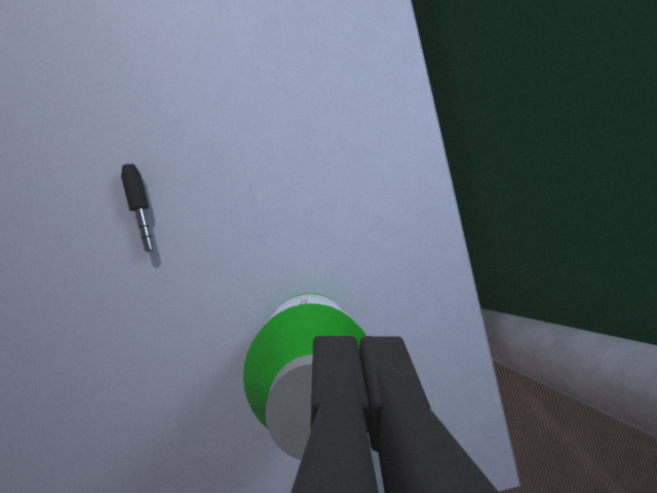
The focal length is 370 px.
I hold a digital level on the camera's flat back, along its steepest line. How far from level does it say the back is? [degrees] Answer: 5 degrees
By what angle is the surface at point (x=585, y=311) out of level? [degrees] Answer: 90 degrees
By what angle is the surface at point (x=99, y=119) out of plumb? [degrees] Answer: 90 degrees
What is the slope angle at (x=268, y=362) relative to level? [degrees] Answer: 60 degrees
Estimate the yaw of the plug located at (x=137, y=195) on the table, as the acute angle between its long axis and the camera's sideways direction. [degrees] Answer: 75 degrees
